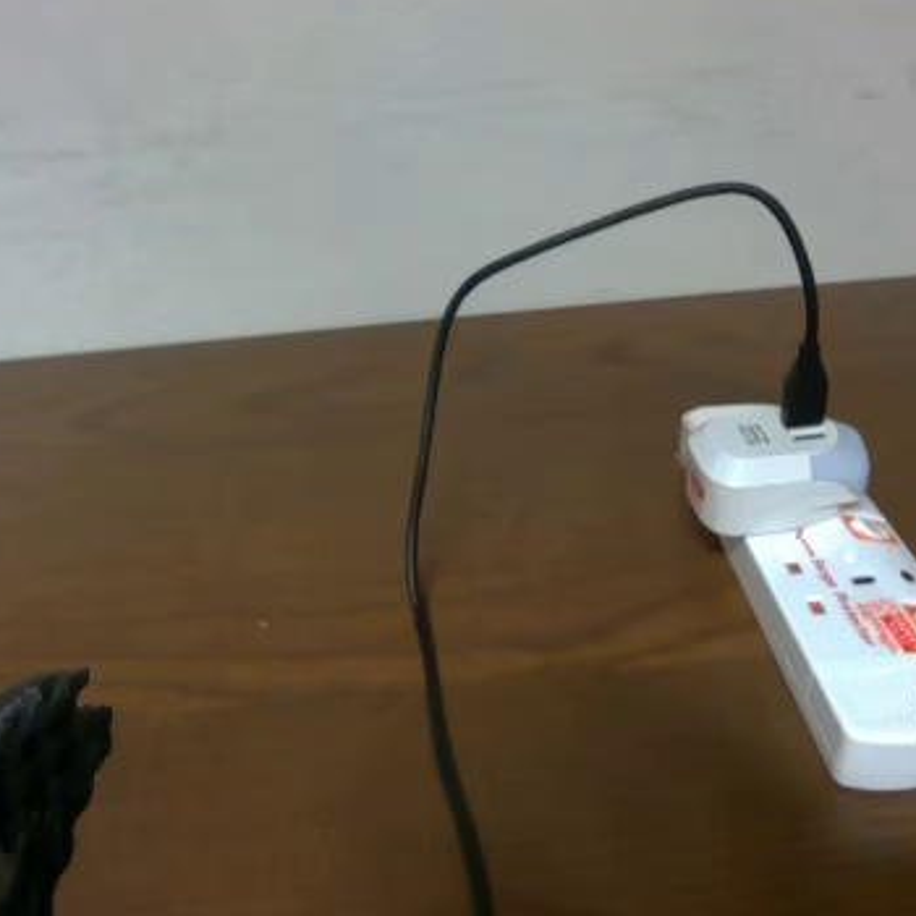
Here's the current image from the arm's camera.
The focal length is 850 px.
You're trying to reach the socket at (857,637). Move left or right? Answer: right
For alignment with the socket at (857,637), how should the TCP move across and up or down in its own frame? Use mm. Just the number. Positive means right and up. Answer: 121, -108
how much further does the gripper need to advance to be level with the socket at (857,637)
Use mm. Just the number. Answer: 162
